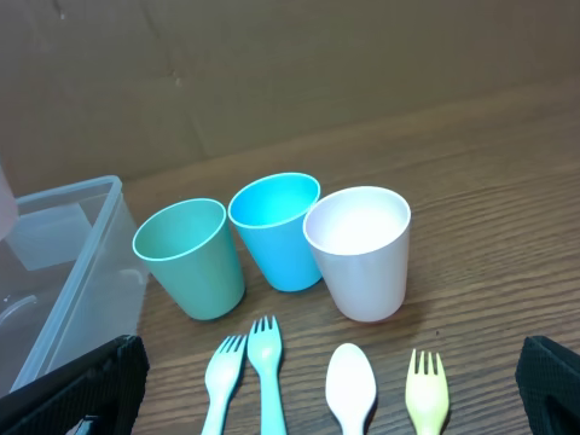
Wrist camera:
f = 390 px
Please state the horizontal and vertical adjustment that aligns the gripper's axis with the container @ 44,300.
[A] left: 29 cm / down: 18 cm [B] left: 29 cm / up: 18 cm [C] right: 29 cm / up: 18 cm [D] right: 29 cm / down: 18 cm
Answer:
[A]
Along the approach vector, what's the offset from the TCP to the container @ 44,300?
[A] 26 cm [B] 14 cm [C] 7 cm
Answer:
[A]
